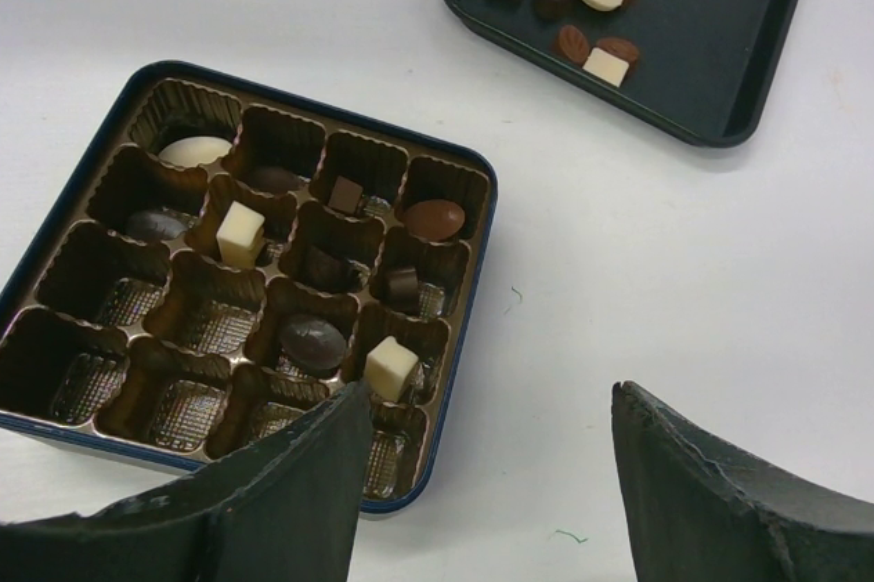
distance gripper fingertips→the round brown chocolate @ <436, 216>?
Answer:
Distance is 19.8cm.
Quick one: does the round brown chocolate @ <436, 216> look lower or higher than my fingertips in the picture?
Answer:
In the picture, the round brown chocolate @ <436, 216> appears higher than the fingertips.
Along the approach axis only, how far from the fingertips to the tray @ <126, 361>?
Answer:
6.4cm more.
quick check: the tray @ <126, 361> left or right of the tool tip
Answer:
Left, I think.
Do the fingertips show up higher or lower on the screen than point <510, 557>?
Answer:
In the image, the fingertips appear higher than point <510, 557>.
